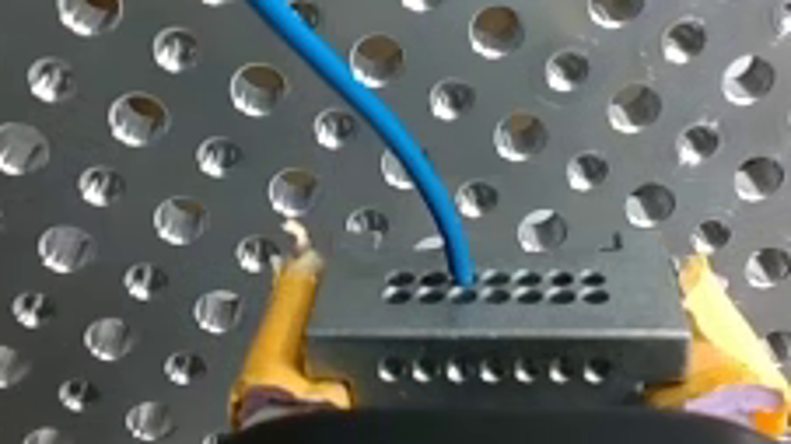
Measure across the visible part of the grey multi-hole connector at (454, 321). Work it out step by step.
Physical span ≈ 4.0 cm
Opposite edges: (313, 321), (684, 321)
Apparent span = 684 − 313 = 371 px
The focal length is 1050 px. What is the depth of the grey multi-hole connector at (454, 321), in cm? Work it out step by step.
Distance = focal length × physical span / apparent span = 1050 × 4.0 / 371 = 11.3 cm
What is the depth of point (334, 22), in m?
0.17
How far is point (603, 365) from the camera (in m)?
0.11
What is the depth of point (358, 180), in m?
0.18
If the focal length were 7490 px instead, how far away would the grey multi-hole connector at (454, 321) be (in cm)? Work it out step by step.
Distance = focal length × physical span / apparent span = 7490 × 4.0 / 371 = 80.8 cm
